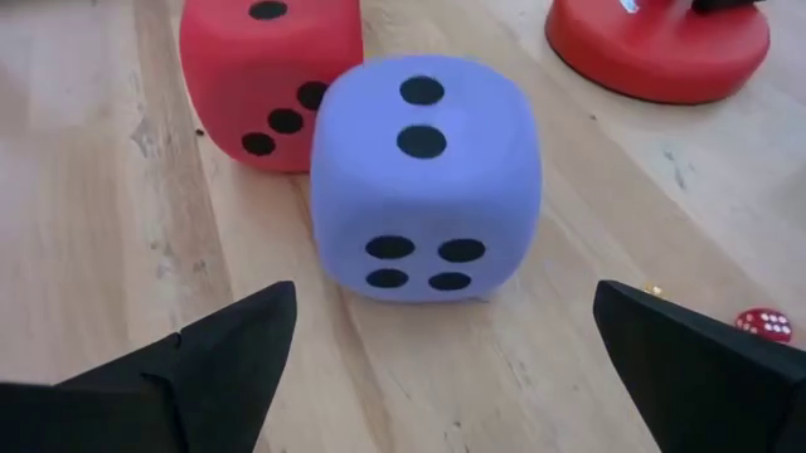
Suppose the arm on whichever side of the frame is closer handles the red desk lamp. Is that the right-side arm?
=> yes
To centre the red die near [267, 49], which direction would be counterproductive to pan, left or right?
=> right
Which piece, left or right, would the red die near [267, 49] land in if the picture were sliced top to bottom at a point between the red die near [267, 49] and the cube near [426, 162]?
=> left
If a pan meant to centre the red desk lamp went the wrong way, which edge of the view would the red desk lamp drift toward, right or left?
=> right
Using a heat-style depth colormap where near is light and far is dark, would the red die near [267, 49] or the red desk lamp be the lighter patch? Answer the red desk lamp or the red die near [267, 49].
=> the red die
